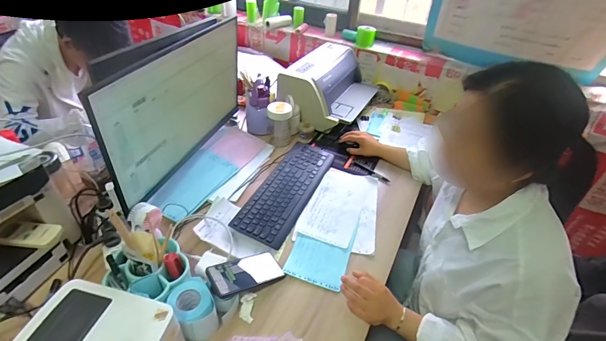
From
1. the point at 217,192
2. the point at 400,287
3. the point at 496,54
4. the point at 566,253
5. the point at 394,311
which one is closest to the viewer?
the point at 566,253

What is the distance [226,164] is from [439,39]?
0.914 m

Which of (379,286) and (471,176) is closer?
(471,176)

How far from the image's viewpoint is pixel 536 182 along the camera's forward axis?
0.591 m

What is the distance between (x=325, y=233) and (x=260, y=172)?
291mm

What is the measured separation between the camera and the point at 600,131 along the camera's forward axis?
1.099 metres

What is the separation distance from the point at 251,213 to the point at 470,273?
53.6 cm

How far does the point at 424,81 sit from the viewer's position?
1.282m

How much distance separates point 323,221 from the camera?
91.1 centimetres

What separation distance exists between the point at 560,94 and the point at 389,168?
0.598 metres

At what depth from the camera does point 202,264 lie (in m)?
0.736

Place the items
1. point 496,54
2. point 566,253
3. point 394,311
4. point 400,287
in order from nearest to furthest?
point 566,253 < point 394,311 < point 400,287 < point 496,54

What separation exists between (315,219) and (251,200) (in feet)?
0.608

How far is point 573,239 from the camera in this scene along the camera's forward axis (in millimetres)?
1453

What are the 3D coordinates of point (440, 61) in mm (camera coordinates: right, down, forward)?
(531, -422, 1271)

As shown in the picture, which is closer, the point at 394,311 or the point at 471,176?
the point at 471,176

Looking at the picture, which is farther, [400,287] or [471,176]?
[400,287]

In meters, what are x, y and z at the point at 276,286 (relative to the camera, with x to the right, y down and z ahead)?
(-0.059, 0.260, 0.739)

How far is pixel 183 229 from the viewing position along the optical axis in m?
0.842

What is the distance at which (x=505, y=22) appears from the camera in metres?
1.084

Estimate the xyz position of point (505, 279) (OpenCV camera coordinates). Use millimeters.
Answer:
(348, 186, 563)

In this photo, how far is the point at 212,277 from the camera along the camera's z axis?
26.72 inches

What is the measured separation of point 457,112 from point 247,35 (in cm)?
124.2
